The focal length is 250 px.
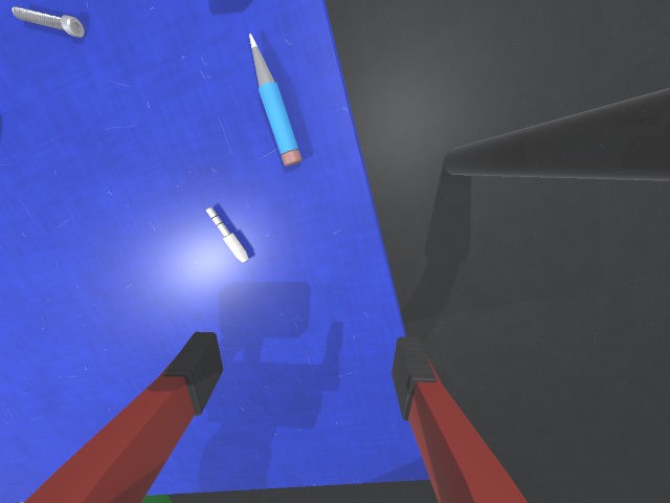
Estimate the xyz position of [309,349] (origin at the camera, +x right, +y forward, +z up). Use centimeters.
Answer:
(-2.8, 27.1, -10.7)

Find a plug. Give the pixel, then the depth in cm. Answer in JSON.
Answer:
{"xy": [229, 237], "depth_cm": 23.2}

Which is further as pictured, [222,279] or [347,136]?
[222,279]

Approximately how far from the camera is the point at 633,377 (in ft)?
3.304

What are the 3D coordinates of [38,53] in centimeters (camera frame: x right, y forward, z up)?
(-25.3, 21.2, 16.8)

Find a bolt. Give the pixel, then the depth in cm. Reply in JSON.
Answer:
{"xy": [51, 21], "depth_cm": 19.4}

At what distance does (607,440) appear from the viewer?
1.112 metres

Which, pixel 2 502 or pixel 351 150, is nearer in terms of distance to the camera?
pixel 351 150

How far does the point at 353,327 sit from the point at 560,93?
100.4 cm

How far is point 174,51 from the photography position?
19.9cm

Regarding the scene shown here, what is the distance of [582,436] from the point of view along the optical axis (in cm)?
112.1

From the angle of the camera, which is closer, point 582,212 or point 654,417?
point 582,212

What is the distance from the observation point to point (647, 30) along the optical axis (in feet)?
2.273

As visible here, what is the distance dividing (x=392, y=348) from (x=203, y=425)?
0.275 meters

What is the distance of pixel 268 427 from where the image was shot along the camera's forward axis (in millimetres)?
315

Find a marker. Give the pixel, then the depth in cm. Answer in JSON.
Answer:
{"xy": [275, 110], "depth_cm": 18.9}

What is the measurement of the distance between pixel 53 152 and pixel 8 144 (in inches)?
1.87

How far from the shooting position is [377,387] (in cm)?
27.6

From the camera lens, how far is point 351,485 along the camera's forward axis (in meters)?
1.401

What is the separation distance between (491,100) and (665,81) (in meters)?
0.468
